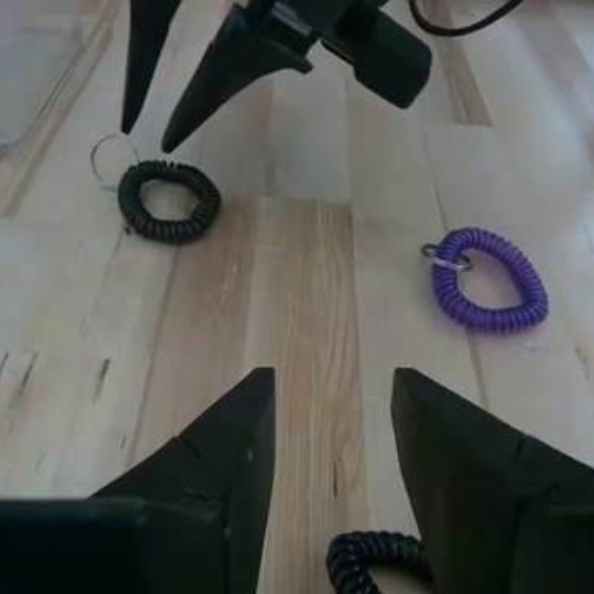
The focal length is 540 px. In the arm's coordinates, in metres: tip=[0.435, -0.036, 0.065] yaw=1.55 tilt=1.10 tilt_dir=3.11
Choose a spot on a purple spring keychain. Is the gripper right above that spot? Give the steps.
Purple spring keychain: at (513, 319)
Where the gripper would land: (319, 528)
Gap right in the picture: about 0.079 m
Gap up in the picture: about 0.079 m
Picture right, in the arm's axes = (cos(yaw), sin(yaw)) = (cos(1.55), sin(1.55)) = (0.021, 1.000)
Picture up, in the arm's axes = (-sin(yaw), cos(yaw)) = (-1.000, 0.021)
Move = gap right * picture right + gap up * picture up = 0.079 * (0.021, 1.000) + 0.079 * (-1.000, 0.021) = (-0.077, 0.081) m
Target = tip + move = (0.435, -0.036) + (-0.077, 0.081) = (0.358, 0.045) m
Length of the move = sqrt((-0.077)^2 + 0.081^2) = 0.112 m
Lined up (within 0.02 m)? 0.112 >= 0.02, so no
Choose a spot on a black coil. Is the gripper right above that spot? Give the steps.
Black coil: at (180, 231)
Where the gripper would land: (319, 528)
Gap right in the picture: about -0.057 m
Gap up in the picture: about 0.121 m
Picture right, in the arm's axes = (cos(yaw), sin(yaw)) = (cos(1.55), sin(1.55)) = (0.021, 1.000)
Picture up, in the arm's axes = (-sin(yaw), cos(yaw)) = (-1.000, 0.021)
Move = gap right * picture right + gap up * picture up = -0.057 * (0.021, 1.000) + 0.121 * (-1.000, 0.021) = (-0.122, -0.054) m
Target = tip + move = (0.435, -0.036) + (-0.122, -0.054) = (0.313, -0.090) m
Length of the move = sqrt((-0.122)^2 + (-0.054)^2) = 0.133 m
Lined up (within 0.02 m)? 0.133 >= 0.02, so no
